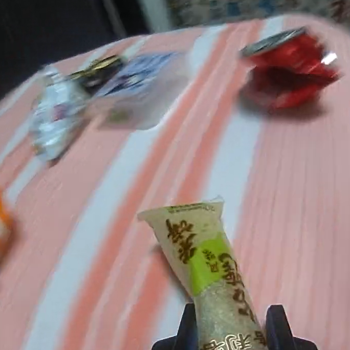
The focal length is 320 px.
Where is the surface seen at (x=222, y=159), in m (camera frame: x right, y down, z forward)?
(0.029, -0.010, 0.190)

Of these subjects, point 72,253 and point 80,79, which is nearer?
point 72,253

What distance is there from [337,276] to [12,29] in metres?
1.310

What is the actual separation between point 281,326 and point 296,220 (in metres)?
0.064

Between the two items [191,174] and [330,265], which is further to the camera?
[191,174]

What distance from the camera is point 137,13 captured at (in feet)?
2.852

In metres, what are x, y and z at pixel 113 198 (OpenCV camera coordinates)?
(-0.039, 0.014, 0.197)

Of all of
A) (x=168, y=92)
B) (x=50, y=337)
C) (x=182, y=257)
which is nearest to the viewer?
(x=182, y=257)

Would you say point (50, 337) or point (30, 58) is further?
point (30, 58)

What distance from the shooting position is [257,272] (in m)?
0.131

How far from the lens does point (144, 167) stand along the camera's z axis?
20.9cm

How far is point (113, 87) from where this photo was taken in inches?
9.95

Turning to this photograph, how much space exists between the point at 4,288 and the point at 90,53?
1.312ft

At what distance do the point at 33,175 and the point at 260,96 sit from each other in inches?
7.72

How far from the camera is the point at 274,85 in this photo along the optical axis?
0.653 feet

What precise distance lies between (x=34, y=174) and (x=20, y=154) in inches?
2.36

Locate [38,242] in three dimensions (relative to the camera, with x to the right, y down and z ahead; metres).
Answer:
(-0.094, 0.041, 0.194)

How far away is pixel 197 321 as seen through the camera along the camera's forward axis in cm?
9.4

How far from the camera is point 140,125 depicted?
0.794 feet

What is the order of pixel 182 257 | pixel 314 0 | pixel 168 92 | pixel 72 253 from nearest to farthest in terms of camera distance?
pixel 182 257, pixel 72 253, pixel 168 92, pixel 314 0

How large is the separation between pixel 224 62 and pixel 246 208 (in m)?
0.186

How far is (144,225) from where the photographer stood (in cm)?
17.2

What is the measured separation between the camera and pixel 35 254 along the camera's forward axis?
7.35 inches
